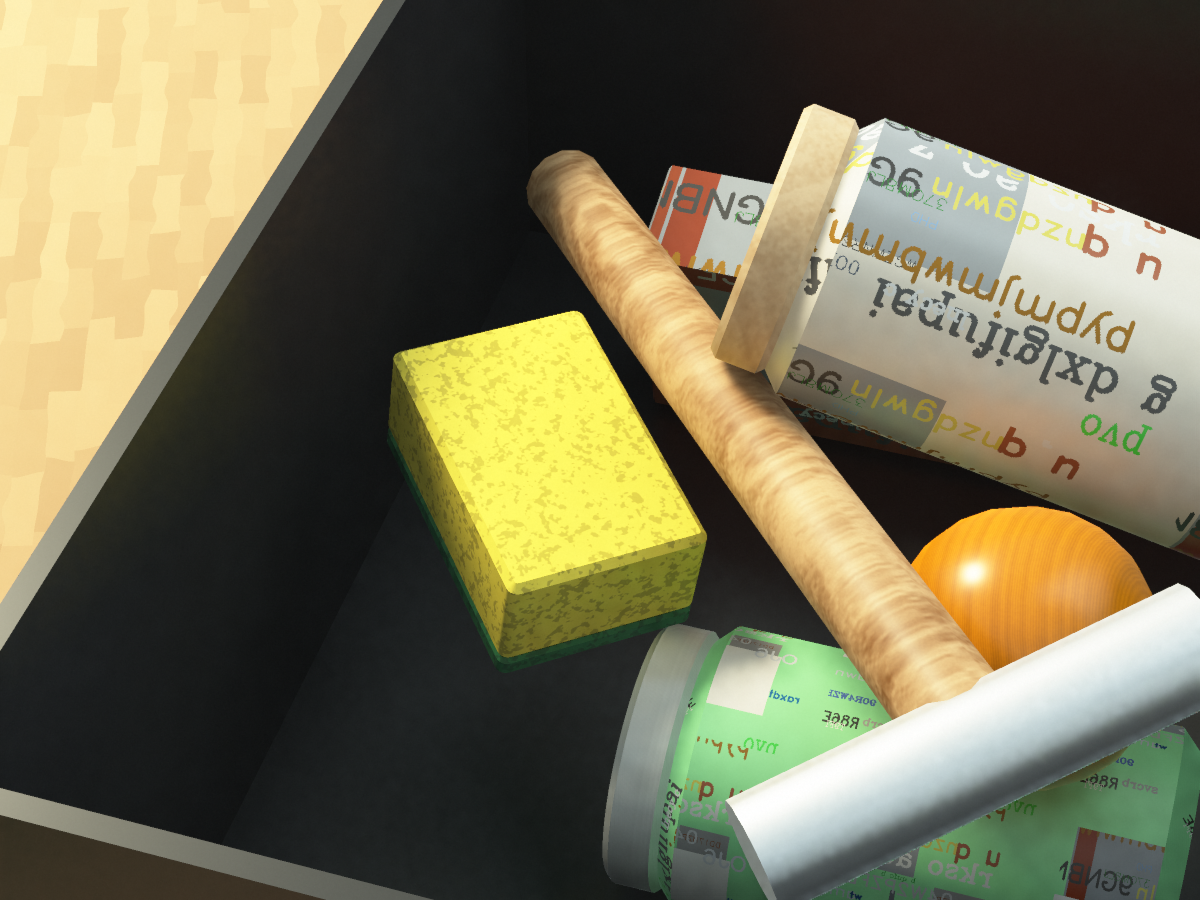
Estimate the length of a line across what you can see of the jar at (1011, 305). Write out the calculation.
Real span: about 7.4 cm
Opposite edges: (950, 462), (1059, 186)
Apparent span = sqrt((1059 - 950)^2 + (462 - 186)^2) = 297 px
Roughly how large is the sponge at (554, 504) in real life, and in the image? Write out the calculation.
Real span: about 9.2 cm
Opposite edges: (473, 335), (619, 640)
Apparent span = sqrt((619 - 473)^2 + (640 - 335)^2) = 338 px
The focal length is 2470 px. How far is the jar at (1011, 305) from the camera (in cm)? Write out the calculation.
Distance from the camera = focal length * real span / apparent span = 2470 * 7.4 / 297 = 61.5 cm
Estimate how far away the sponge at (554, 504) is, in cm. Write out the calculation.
Distance from the camera = focal length * real span / apparent span = 2470 * 9.2 / 338 = 67.2 cm
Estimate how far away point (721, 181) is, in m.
0.759
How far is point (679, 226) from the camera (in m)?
0.752
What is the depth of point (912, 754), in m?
0.521
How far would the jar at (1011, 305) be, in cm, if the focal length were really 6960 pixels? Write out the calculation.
Distance from the camera = focal length * real span / apparent span = 6960 * 7.4 / 297 = 173.4 cm
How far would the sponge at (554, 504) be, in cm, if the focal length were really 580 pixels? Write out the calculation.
Distance from the camera = focal length * real span / apparent span = 580 * 9.2 / 338 = 15.8 cm
